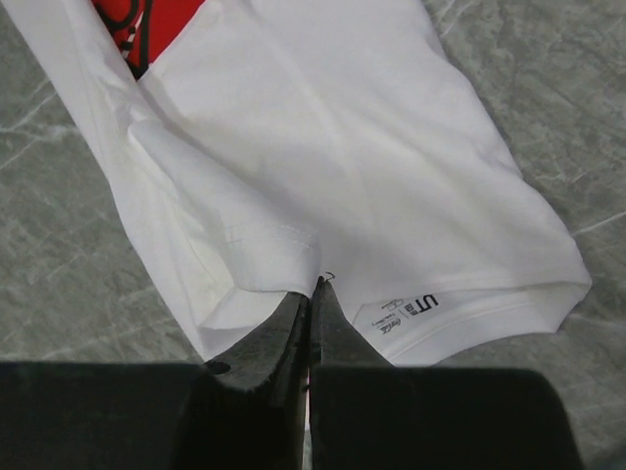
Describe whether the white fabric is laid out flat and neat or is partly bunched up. The white fabric is partly bunched up, with a section pinched and raised near the gripper.
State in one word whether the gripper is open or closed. Closed
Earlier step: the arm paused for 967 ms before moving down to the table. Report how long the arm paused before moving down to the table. The arm paused for 967 ms.
Work out how far the neck label seen at 406,313 is from the camera's viewpoint. A rough figure will do. Say it as you would aloud. twenty-nine centimetres
What's the distance between the neck label seen at 406,313 and the spot at pixel 306,221? A rough figure will do. Say it as you would aloud. nine centimetres
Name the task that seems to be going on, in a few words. Folding or arranging a garment
